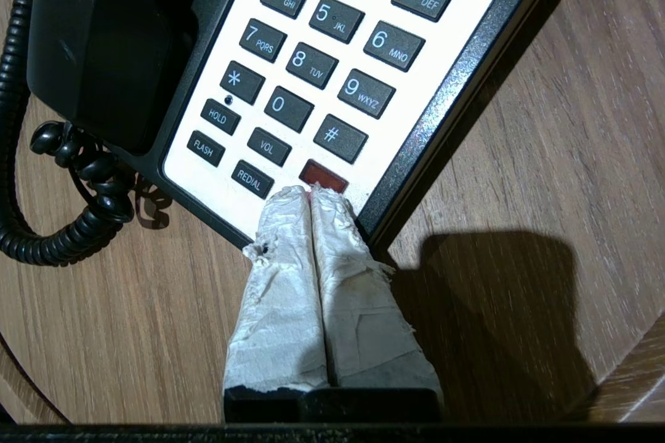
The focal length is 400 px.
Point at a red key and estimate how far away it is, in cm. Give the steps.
Pixel: (324, 175)
Endpoints: (303, 168), (343, 191)
Size in pixels = √((343 − 303)² + (191 − 168)²) = 46 px
Physical size ≈ 1.5 cm
Depth = focal length × physical size ÷ size in pixels = 400 × 1.5 ÷ 46 = 13.0 cm
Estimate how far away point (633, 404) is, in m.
0.118
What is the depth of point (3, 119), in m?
0.218
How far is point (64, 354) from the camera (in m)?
0.207
